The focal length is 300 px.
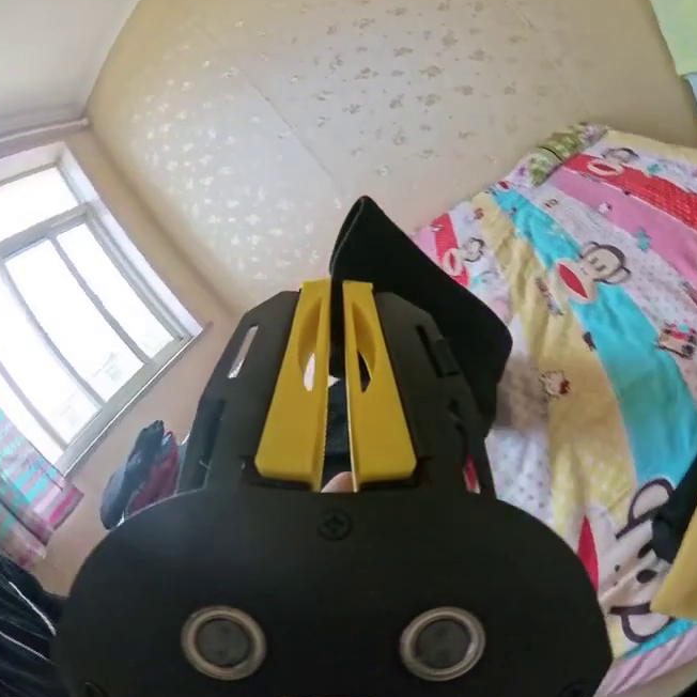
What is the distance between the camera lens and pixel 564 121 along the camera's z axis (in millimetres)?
1063

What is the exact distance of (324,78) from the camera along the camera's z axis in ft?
4.018

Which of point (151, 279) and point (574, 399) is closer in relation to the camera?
point (574, 399)

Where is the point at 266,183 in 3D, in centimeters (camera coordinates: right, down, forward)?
(-53.8, -106.4, 171.1)

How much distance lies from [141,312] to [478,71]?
2913 mm

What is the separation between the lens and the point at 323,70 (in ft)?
3.910

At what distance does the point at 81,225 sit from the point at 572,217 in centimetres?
326.5

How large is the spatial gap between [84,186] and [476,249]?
2973mm

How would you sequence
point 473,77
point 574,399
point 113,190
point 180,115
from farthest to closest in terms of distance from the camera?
point 113,190 → point 180,115 → point 473,77 → point 574,399

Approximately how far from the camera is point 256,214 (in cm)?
187.0

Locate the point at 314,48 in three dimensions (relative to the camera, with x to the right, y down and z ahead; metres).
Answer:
(-0.172, -1.646, 1.114)

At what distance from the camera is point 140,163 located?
178.1 centimetres

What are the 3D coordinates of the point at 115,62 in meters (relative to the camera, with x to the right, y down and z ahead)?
(-1.925, -2.220, 1.207)

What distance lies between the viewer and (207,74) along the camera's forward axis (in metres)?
1.273

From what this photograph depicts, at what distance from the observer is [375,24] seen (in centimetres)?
97.2

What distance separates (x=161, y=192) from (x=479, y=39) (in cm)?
249.6

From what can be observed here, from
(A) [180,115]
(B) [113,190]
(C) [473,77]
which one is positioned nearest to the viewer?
(C) [473,77]

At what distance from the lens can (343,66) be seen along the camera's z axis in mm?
1164

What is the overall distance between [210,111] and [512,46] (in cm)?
192.1

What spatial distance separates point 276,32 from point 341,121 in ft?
2.371

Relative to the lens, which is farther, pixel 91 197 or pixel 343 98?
pixel 91 197

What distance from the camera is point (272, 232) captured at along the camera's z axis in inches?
76.16

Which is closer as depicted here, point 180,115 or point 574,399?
point 574,399
